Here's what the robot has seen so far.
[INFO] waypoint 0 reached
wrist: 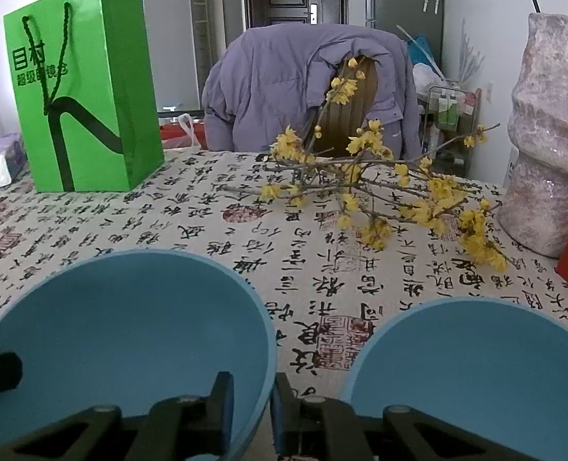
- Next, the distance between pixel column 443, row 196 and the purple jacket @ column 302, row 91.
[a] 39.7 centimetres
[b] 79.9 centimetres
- b
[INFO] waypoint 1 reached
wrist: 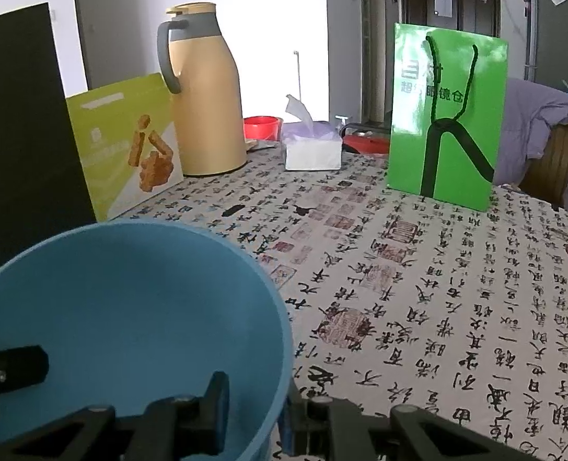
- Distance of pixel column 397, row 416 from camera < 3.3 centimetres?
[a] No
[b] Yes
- a
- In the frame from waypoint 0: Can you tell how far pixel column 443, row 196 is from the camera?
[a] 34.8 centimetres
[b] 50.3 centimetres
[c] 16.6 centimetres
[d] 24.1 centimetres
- a
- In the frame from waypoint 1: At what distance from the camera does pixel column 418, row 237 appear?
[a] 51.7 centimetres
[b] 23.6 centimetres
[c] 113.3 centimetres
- a
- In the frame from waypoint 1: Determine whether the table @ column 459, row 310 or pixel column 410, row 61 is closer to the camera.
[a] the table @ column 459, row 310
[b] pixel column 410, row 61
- a
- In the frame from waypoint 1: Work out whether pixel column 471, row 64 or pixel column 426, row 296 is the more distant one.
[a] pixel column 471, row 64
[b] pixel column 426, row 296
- a
